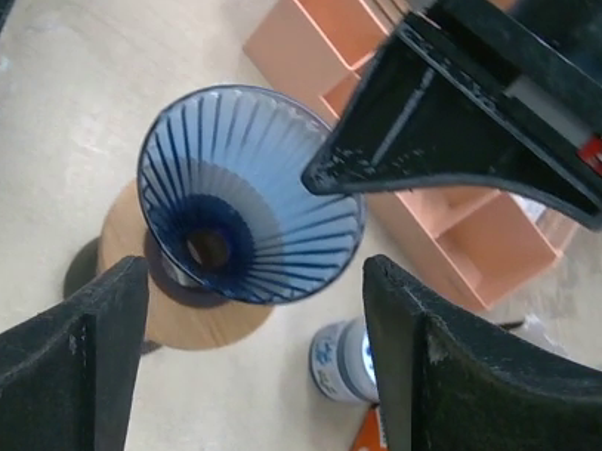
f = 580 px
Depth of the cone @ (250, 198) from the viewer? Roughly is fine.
It's roughly 28 centimeters from the lens.

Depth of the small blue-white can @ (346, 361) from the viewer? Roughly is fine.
It's roughly 43 centimeters from the lens.

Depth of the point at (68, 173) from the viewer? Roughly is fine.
It's roughly 42 centimeters from the lens.

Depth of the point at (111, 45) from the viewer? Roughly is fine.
It's roughly 46 centimeters from the lens.

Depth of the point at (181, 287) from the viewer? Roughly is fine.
It's roughly 29 centimeters from the lens.

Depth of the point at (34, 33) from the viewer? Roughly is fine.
It's roughly 43 centimeters from the lens.

